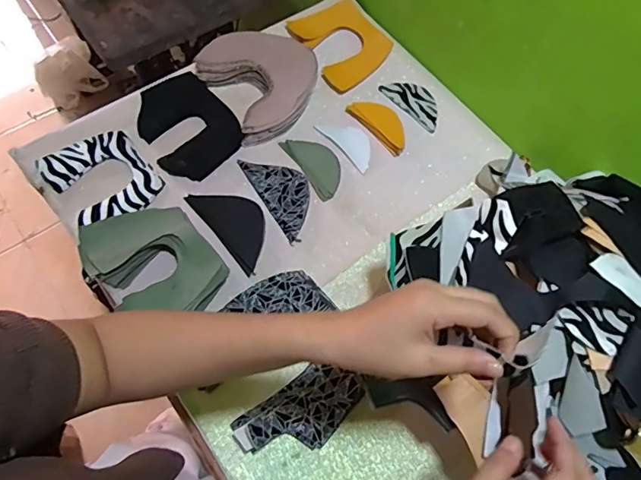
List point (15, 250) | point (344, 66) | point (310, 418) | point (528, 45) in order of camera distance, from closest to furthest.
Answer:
point (310, 418), point (528, 45), point (344, 66), point (15, 250)

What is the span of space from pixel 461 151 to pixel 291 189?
0.866 ft

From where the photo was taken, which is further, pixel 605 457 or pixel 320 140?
pixel 320 140

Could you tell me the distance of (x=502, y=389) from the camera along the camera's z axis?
44.9 cm

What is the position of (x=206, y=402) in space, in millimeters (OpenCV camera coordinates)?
(-135, 194, 581)

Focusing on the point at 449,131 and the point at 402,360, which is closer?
the point at 402,360

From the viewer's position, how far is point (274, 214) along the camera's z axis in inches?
26.95

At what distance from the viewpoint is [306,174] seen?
0.708 m

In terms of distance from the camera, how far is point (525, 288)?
1.618 ft

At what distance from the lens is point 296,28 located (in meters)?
0.805

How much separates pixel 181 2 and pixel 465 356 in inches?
31.23

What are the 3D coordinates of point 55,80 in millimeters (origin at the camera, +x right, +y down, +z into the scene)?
(-816, -492, 1506)

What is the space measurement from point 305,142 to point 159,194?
224 mm

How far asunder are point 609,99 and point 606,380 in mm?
333

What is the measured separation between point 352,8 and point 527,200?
0.502 metres

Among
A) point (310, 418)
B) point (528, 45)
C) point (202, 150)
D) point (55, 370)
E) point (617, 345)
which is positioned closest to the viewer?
point (55, 370)

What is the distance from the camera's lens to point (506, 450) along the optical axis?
0.348 metres

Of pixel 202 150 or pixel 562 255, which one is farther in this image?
pixel 202 150

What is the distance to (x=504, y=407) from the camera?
0.441 metres

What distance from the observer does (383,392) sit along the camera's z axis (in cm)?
48.6

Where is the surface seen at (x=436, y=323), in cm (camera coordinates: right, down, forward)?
(7.4, 5.3, 31.1)

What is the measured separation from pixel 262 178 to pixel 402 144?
0.710ft

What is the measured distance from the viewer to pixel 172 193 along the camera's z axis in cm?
69.2
